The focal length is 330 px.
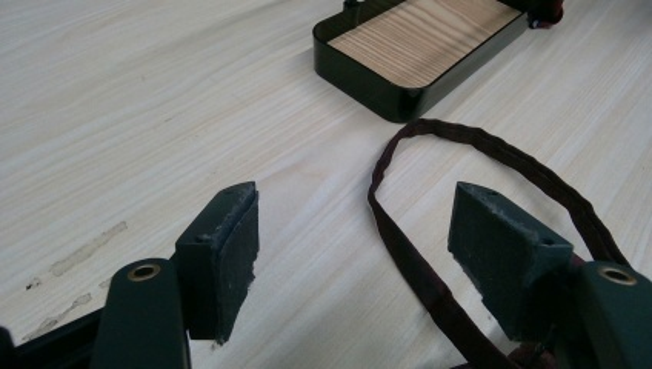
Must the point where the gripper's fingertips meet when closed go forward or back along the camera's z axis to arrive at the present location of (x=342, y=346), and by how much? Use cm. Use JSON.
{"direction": "forward", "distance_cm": 3.6}

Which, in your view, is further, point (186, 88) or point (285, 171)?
point (186, 88)

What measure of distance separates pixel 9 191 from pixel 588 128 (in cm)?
37.3

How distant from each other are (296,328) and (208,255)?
101mm

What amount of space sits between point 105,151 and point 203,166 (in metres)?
0.07

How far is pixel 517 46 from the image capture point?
289mm

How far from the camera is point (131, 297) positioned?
0.06 m

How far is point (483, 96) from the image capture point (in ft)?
0.82

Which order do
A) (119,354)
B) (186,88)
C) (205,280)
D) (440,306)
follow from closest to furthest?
1. (119,354)
2. (205,280)
3. (440,306)
4. (186,88)

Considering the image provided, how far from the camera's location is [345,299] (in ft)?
0.53

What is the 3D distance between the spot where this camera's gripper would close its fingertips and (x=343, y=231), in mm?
71

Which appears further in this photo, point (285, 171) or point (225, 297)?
point (285, 171)

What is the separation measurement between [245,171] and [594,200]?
0.696 ft

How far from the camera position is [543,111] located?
0.24 m

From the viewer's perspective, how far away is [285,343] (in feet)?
0.49

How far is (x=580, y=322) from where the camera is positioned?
0.207 ft

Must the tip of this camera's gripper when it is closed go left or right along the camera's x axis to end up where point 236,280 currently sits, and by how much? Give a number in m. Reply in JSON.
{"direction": "left", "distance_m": 0.031}

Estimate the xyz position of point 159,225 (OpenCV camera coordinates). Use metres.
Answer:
(-0.091, 0.022, 0.180)

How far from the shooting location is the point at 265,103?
9.32 inches

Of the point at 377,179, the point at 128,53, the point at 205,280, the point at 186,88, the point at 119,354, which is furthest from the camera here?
the point at 128,53

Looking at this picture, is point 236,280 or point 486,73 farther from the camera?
point 486,73

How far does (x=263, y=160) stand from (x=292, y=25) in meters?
0.15

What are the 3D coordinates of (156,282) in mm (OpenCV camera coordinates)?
(-32, 19, 63)

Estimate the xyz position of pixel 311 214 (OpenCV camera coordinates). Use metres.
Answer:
(-0.008, 0.017, 0.187)

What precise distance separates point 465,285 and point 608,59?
0.26m

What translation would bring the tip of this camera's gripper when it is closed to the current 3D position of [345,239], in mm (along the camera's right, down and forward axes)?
(1, 22, 66)

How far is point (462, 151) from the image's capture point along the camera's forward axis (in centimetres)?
21.8
